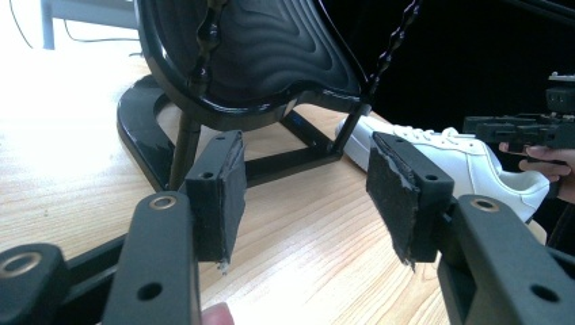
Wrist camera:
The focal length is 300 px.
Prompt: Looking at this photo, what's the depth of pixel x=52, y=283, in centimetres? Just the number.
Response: 5.4

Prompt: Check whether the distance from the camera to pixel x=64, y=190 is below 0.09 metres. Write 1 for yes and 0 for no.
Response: 0

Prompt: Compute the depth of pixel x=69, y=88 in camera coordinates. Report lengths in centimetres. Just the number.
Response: 33.6

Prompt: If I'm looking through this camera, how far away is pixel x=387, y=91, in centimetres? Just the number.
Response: 124.8

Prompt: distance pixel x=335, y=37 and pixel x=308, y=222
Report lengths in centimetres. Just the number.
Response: 24.9

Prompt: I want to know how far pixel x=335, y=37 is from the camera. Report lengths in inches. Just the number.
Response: 15.4

